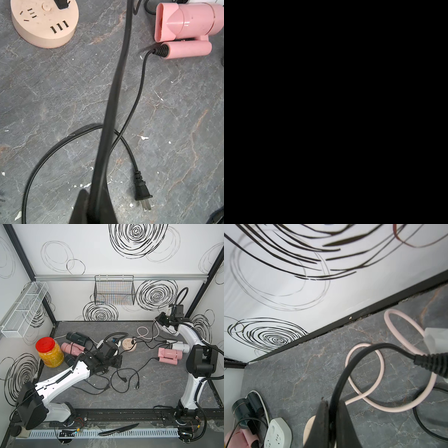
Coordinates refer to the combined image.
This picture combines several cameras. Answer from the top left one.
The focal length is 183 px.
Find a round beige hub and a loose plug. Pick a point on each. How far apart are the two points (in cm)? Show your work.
Round beige hub: at (44, 16), depth ~ 29.2 cm
Loose plug: at (143, 193), depth ~ 28.0 cm
Difference across the image ~ 30.3 cm
Depth difference = 29.2 - 28.0 = 1.2 cm
Distance = sqrt(difference across the image**2 + depth difference**2) = sqrt(30.3**2 + 1.2**2) = 30.3 cm
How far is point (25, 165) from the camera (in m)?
0.256
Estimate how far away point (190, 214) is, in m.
0.320
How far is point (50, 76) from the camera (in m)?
0.300
